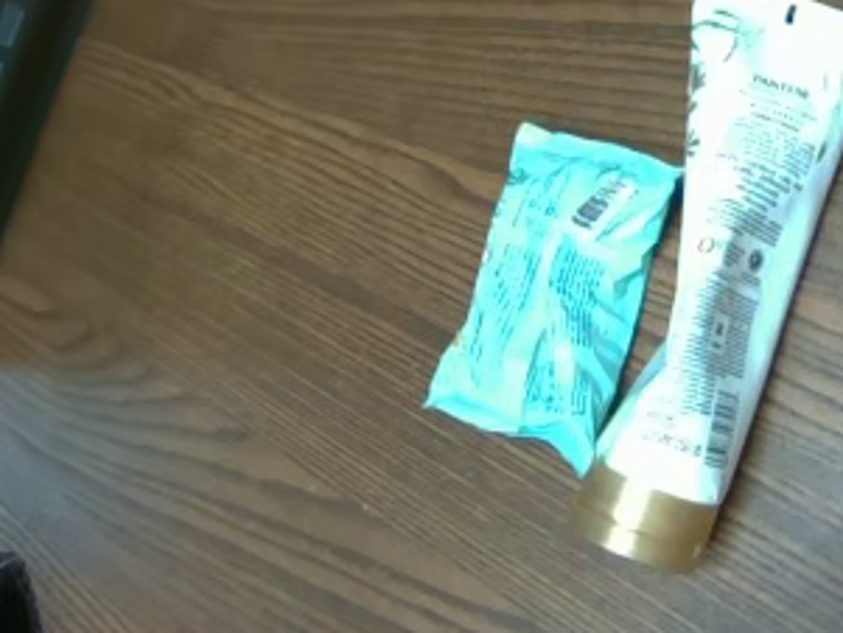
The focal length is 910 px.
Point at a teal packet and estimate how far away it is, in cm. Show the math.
Location: (533, 359)
Edge pixels: (508, 433), (604, 143)
Apparent size = sqrt((604 - 508)**2 + (433 - 143)**2) = 305 px
Real size ~ 12.1 cm
Distance = focal length * real size / apparent size = 910 * 12.1 / 305 = 36.1 cm
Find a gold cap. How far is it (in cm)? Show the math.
Location: (653, 527)
Edge pixels: (578, 495), (705, 546)
Apparent size = sqrt((705 - 578)**2 + (546 - 495)**2) = 137 px
Real size ~ 4.6 cm
Distance = focal length * real size / apparent size = 910 * 4.6 / 137 = 30.6 cm
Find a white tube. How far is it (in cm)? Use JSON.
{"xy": [791, 54], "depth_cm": 31.5}
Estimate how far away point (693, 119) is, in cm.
32.1
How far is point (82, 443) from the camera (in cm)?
51.8
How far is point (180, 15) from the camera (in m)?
0.55
